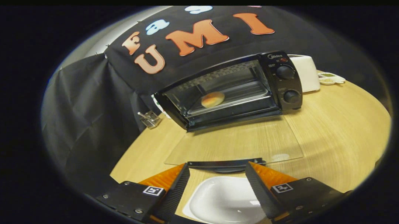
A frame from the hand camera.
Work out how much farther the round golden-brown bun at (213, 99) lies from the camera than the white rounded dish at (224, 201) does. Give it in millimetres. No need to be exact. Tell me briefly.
195 mm, approximately.
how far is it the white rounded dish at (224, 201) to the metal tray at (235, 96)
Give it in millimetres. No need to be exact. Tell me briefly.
Looks like 289 mm.
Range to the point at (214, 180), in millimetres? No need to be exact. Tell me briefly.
Close to 192 mm.
